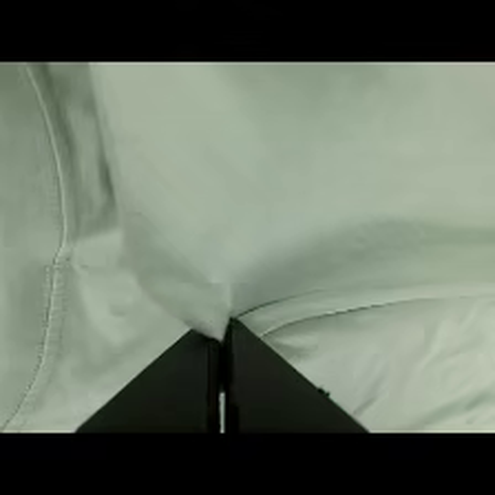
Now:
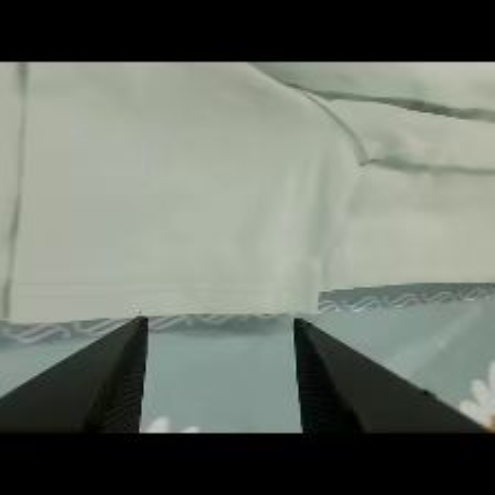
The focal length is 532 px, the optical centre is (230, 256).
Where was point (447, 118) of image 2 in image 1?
out of view
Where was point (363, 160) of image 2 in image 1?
out of view
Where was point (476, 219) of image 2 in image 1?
out of view
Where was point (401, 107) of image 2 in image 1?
out of view
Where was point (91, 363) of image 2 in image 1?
on the gripper
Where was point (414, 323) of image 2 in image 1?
out of view
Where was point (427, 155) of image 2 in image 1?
out of view
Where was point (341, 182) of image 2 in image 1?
out of view
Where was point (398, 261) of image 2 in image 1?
out of view
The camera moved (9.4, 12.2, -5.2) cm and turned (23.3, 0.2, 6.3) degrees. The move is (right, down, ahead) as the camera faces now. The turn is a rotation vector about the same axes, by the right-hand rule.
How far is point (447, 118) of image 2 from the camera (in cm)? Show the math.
In image 1: out of view, so can't triangulate
Depth by eye ≈ 36.7 cm
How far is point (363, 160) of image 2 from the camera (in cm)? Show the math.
In image 1: out of view, so can't triangulate
Depth by eye ≈ 34.4 cm
